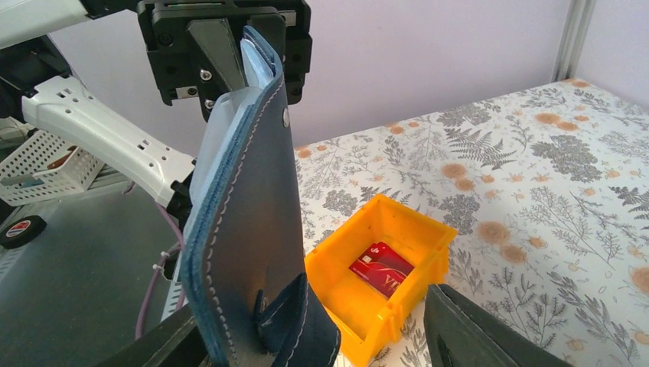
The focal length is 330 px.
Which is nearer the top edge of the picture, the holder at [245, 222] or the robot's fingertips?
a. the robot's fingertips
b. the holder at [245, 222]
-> b
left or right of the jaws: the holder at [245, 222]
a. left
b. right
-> a
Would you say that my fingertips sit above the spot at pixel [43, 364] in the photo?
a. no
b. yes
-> b
